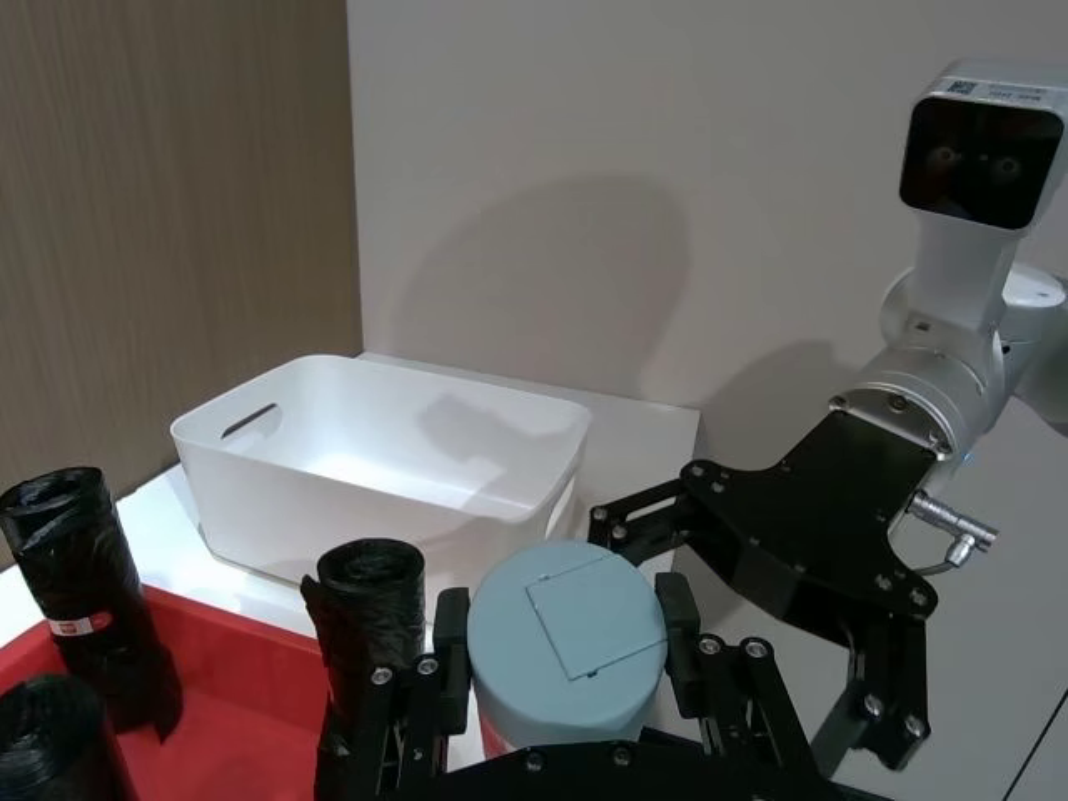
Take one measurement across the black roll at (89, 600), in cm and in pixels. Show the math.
Real size ≈ 15.0 cm
Edge pixels: (42, 475), (136, 725)
Size in pixels = sqrt((136 - 42)^2 + (725 - 475)^2) = 267 px
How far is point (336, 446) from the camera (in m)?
0.67
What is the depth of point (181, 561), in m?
0.53
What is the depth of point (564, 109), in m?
0.75
